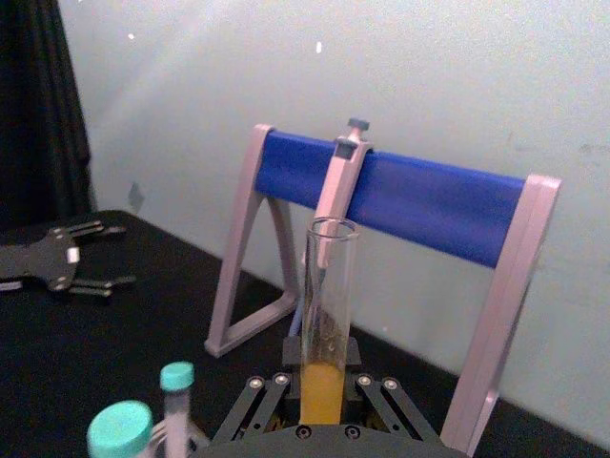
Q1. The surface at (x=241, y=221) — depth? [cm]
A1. 42.1 centimeters.

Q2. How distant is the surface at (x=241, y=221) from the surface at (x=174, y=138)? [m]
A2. Around 0.364 meters.

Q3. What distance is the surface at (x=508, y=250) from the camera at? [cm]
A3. Its depth is about 26.5 centimeters.

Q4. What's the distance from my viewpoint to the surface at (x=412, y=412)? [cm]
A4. I'd say 12.1 centimeters.

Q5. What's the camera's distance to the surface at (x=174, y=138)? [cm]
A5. The surface at (x=174, y=138) sits about 69.9 centimeters away.

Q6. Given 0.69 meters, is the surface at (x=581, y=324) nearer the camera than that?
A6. Yes.

